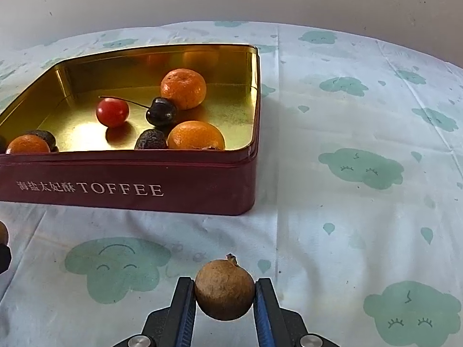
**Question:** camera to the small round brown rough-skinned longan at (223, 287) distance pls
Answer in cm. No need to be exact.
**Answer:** 11

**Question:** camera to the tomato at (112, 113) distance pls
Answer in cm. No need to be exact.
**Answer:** 24

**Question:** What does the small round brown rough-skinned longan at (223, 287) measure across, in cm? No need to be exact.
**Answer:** 2

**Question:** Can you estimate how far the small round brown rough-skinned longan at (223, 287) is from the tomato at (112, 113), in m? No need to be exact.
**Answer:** 0.20

